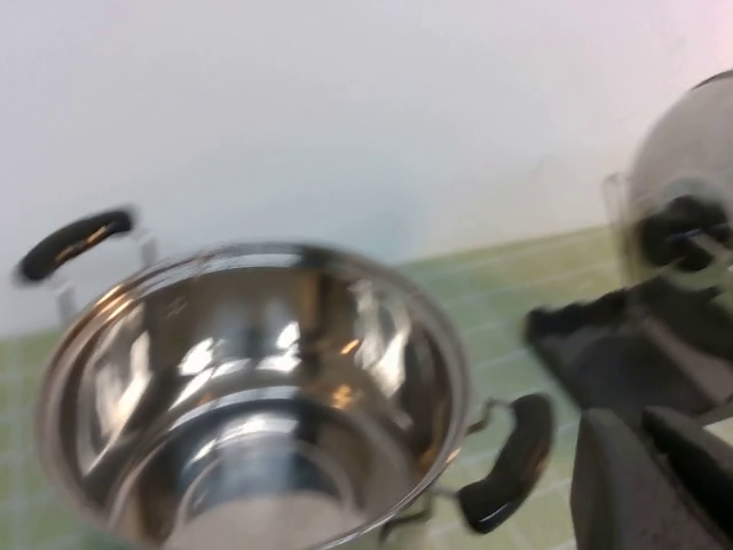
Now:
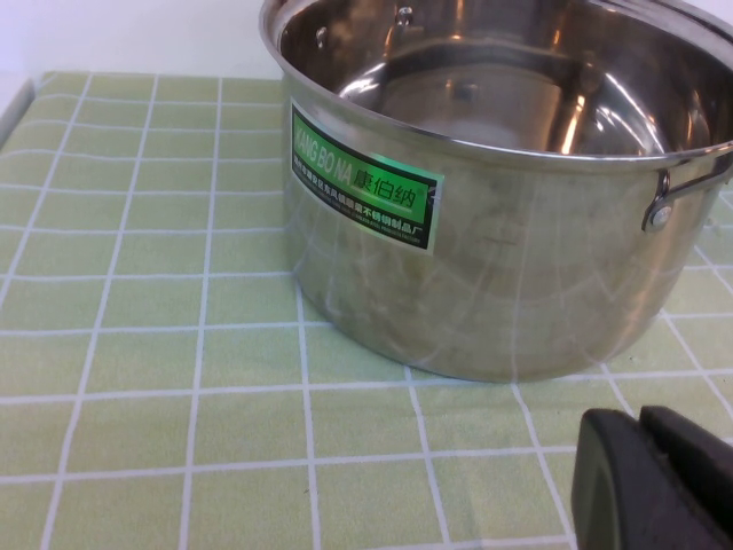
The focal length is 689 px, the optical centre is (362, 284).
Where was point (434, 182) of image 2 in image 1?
out of view
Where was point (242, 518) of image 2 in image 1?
out of view
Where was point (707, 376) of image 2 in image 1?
out of view
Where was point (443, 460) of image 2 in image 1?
out of view
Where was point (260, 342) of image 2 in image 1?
out of view
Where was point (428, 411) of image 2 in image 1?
out of view
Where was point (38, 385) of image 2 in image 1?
out of view
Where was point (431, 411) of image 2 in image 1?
out of view
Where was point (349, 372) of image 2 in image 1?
out of view
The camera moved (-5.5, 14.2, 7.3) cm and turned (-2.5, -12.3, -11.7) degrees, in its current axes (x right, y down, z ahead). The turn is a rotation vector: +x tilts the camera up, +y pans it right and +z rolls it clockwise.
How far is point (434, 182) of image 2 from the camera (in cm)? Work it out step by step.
Match in image 1: out of view, so can't triangulate
Estimated depth ~ 26.5 cm
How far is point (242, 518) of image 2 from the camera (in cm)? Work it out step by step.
Match in image 1: out of view, so can't triangulate
Estimated depth ~ 27.4 cm
